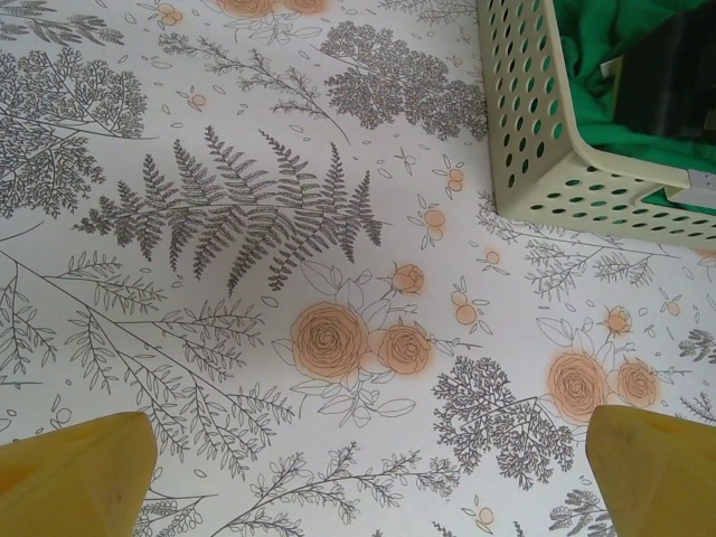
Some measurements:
### If the robot's leftward approach in the camera view was meant to end in line with the small white tag near (608,67), which error did it make, stopped short or overshot?
(A) overshot (B) stopped short
(A) overshot

### If the gripper needs to reach the small white tag near (608,67), does it go right or left from the camera's viewpoint?
(A) right (B) left
(A) right

### If a grasp were aimed at the exact centre of this view, on which side of the gripper would the basket near (553,179) be, right or left?
(A) left (B) right
(B) right

### If only the left half of the picture were kept, would the part of the basket near (553,179) be cropped out?
(A) no (B) yes
(B) yes

